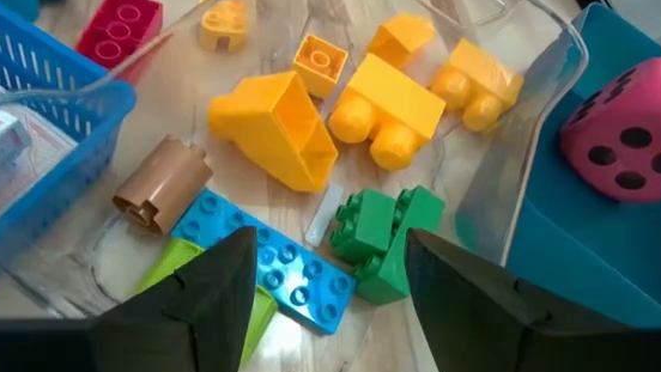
In a horizontally flipped copy of this photo, which side of the blue plate brick at (271, 262) would the green brick at (383, 237) be on: left or right?

Left.

If the image were flipped left-to-right, on which side of the blue plate brick at (271, 262) would the green brick at (383, 237) be, left or right?

Left.

